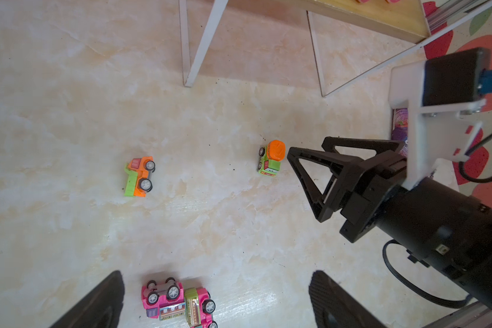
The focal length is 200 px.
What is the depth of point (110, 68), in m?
0.273
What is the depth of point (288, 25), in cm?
41.0
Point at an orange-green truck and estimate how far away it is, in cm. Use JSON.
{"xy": [140, 176], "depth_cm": 23.7}
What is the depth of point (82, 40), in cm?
26.7
